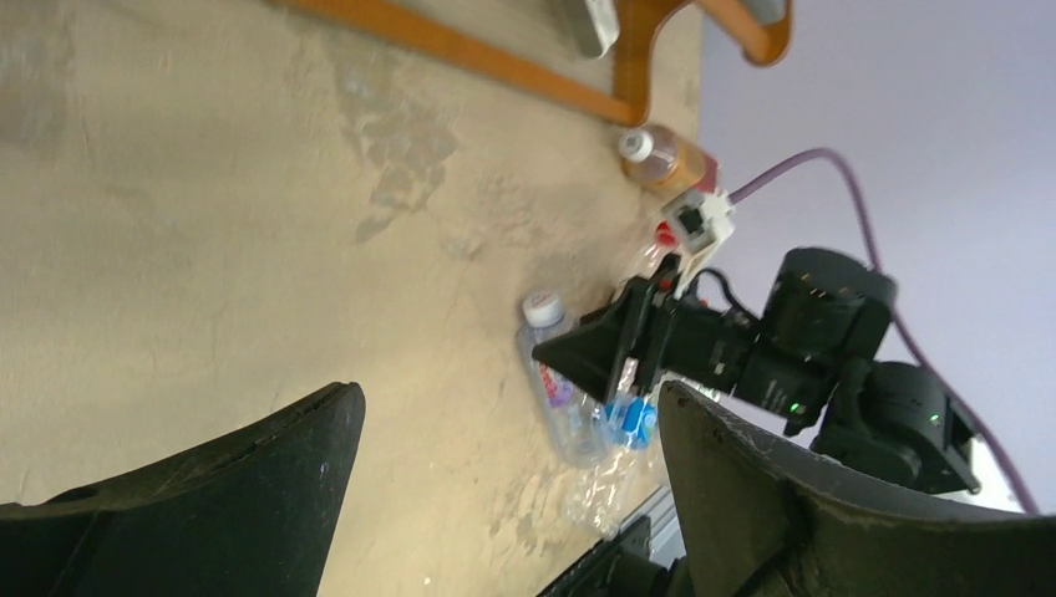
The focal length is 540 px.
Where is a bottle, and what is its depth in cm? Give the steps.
Location: (669, 164)
Opposite edges: (648, 189), (681, 136)
Apparent size = √((681 − 648)² + (189 − 136)²) = 62 px
Actual size ≈ 6.5 cm
Depth = focal length × actual size / apparent size = 540 × 6.5 / 62 = 56.6 cm
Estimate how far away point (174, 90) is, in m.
0.25
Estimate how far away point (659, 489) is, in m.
0.76
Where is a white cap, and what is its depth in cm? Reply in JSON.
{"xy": [544, 310], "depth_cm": 49.1}
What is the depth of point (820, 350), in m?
0.35
